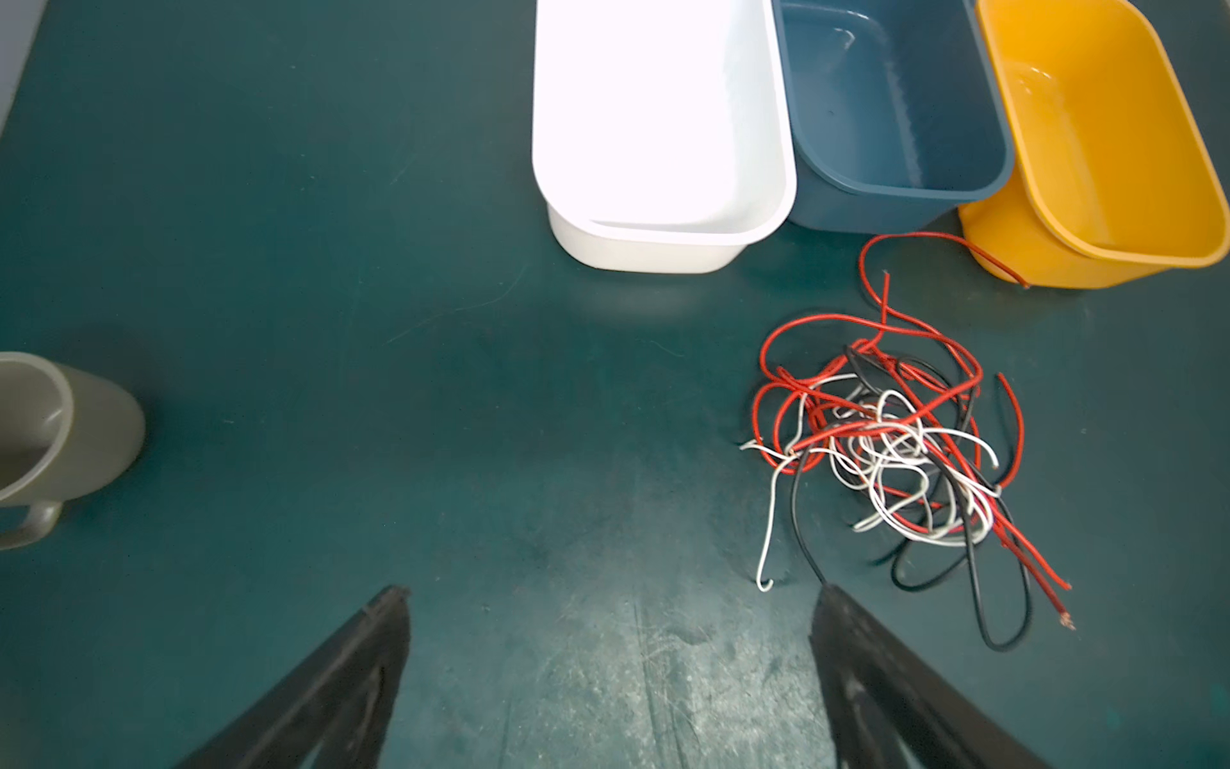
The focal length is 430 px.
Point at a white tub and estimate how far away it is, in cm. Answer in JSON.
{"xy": [664, 156], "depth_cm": 34.0}
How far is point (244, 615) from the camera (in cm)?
23.3
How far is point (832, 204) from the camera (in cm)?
29.6
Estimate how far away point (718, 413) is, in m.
0.295
